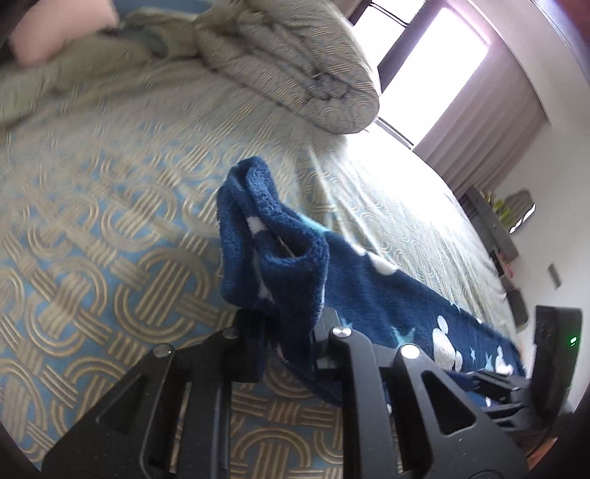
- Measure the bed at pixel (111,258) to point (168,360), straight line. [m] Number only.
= 0.139
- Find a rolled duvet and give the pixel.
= (295,66)
